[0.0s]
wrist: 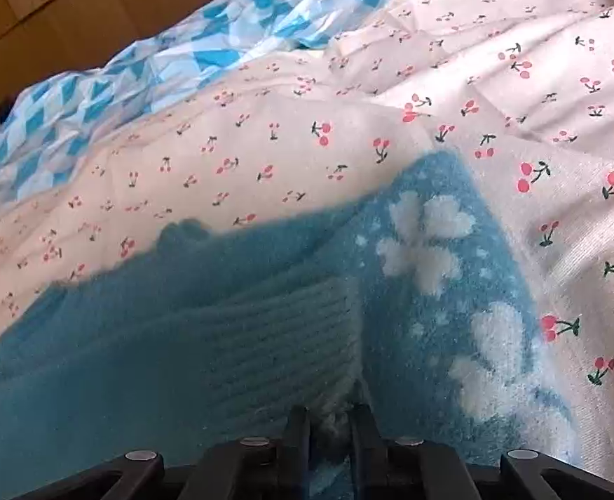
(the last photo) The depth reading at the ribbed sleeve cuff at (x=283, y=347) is 0.189 metres.
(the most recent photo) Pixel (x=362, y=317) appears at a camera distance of 0.190 metres.
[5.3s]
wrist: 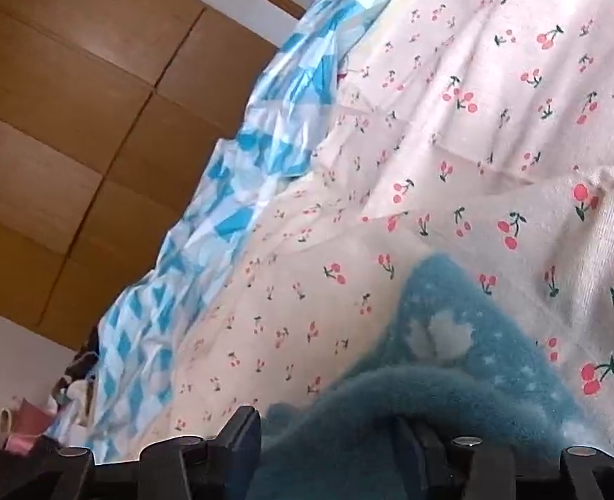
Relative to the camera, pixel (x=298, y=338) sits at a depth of 0.363 metres.
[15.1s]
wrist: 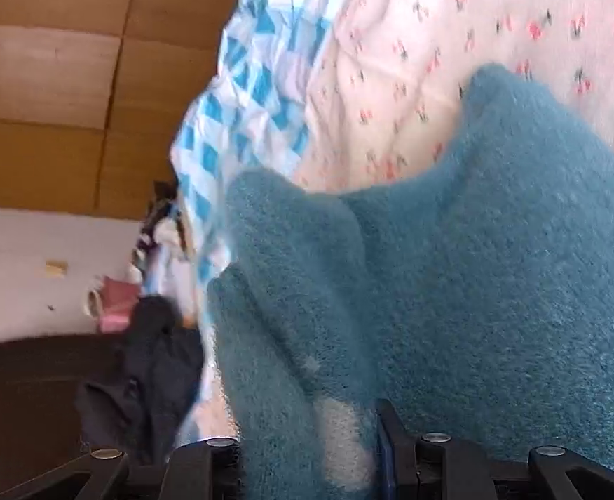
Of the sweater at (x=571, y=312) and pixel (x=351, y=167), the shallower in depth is the sweater at (x=571, y=312).
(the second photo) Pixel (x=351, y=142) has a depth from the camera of 0.459 metres.
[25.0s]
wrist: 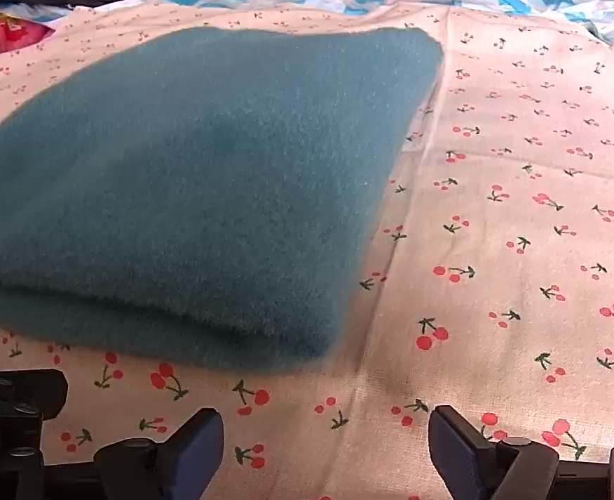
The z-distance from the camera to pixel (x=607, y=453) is 0.157 metres.
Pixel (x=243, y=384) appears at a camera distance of 0.202 metres.
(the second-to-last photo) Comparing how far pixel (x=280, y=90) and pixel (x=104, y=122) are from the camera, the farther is pixel (x=104, y=122).
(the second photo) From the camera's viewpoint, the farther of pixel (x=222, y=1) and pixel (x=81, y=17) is pixel (x=222, y=1).
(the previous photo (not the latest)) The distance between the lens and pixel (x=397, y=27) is 0.350 metres.
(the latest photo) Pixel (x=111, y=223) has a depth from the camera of 0.193 metres.
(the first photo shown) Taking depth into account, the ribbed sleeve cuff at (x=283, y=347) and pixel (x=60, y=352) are 0.156 metres apart.
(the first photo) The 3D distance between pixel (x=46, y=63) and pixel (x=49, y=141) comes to 1.585 metres.
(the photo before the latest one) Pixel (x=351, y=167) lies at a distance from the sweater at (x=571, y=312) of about 0.284 metres.
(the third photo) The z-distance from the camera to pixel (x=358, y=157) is 0.386 metres.
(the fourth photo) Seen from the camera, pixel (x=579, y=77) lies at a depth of 0.407 metres.
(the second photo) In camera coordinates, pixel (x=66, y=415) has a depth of 1.231 metres.
